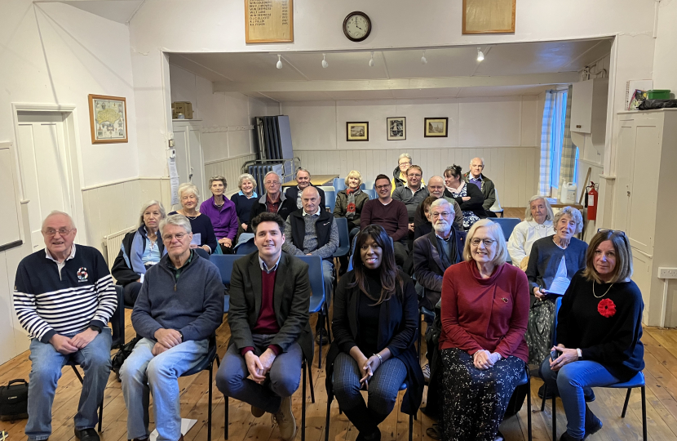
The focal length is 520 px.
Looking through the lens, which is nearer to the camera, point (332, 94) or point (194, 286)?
point (194, 286)

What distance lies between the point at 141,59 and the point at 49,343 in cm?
355

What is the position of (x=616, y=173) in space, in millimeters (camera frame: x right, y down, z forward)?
(2632, -444, 4938)

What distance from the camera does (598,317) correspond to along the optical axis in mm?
2604

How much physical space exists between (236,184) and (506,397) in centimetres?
808

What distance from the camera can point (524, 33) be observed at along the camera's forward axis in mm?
4906

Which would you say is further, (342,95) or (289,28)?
(342,95)

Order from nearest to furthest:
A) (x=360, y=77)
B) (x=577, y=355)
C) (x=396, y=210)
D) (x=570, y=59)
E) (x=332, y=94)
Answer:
1. (x=577, y=355)
2. (x=396, y=210)
3. (x=570, y=59)
4. (x=360, y=77)
5. (x=332, y=94)

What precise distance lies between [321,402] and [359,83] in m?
6.66

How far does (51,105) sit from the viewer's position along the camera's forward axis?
4.43 metres

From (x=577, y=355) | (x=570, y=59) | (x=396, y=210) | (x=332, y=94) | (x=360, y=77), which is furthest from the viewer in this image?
(x=332, y=94)

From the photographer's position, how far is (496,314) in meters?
2.60

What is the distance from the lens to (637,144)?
4508 mm

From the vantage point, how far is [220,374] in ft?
8.50

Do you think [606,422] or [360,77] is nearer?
[606,422]

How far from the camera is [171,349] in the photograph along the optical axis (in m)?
2.68

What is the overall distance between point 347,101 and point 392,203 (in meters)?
7.32

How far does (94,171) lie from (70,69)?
949mm

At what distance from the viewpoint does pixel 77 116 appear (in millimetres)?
4773

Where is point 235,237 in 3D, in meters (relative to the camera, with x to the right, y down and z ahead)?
(-0.99, 0.16, 5.00)

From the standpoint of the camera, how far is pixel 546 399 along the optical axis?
3205mm

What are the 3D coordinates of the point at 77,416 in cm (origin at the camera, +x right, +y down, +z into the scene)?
(-139, 105, 278)

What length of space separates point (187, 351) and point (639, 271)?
3.87m
